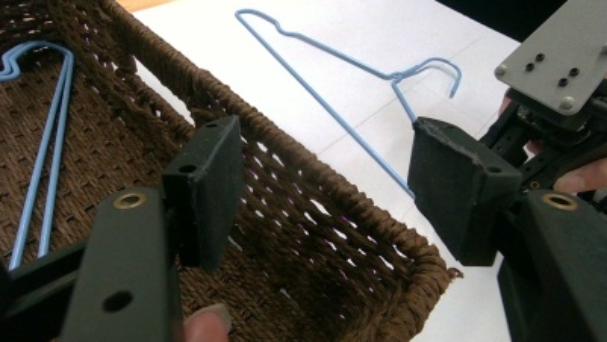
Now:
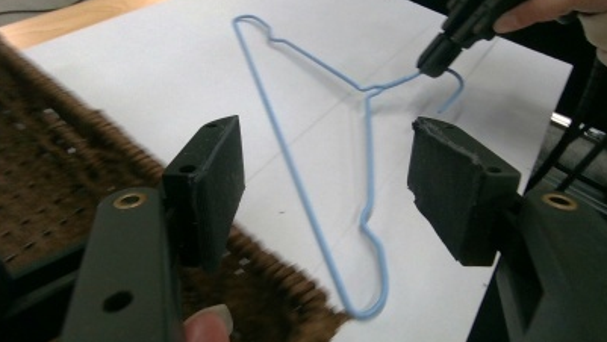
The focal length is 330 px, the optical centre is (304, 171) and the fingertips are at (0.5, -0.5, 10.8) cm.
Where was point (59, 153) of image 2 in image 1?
[131, 118]
